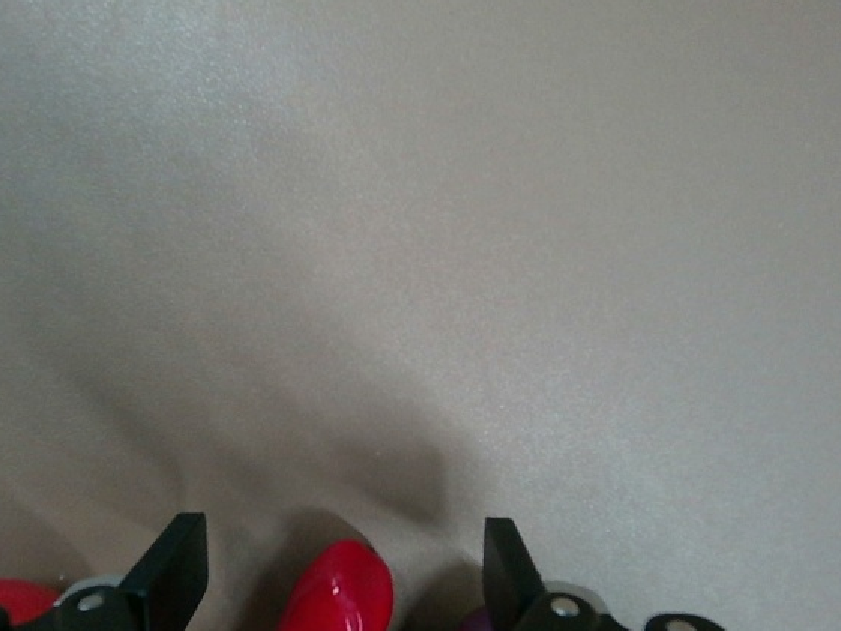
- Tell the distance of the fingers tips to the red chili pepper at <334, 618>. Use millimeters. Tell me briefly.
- It's 31 mm.
